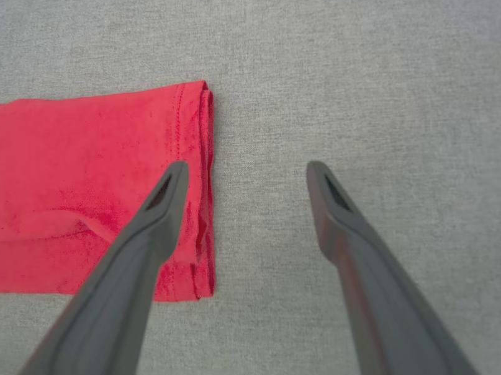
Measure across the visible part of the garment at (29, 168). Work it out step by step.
Actual size: about 13.8 cm
Opposite edges: (29, 100), (30, 292)
Size in pixels = sqrt((30 - 29)^2 + (292 - 100)^2) = 192 px
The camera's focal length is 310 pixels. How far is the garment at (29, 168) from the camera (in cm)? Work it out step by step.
Depth = focal length * actual size / size in pixels = 310 * 13.8 / 192 = 22.3 cm
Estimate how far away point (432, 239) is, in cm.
17.5
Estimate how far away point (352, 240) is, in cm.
7.8
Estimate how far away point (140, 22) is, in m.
0.237
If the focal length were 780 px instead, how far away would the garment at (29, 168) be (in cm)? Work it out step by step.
Depth = focal length * actual size / size in pixels = 780 * 13.8 / 192 = 56.1 cm
